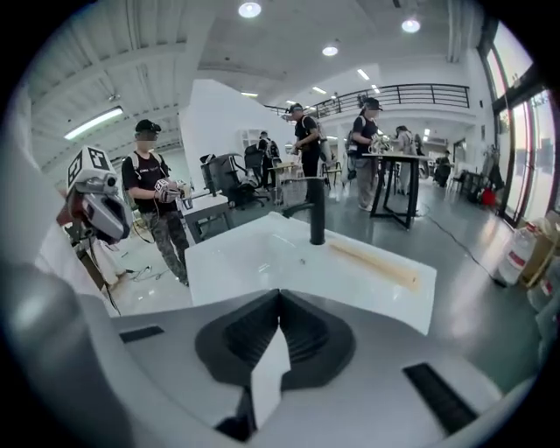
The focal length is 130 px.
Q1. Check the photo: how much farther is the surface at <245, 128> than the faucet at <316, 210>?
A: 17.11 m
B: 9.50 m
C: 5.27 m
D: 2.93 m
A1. D

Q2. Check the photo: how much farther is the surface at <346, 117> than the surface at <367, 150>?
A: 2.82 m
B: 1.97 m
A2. A

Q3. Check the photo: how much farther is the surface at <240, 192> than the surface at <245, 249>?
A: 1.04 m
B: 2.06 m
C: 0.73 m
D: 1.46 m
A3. B

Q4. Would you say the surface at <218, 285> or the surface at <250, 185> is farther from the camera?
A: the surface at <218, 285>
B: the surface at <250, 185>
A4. B

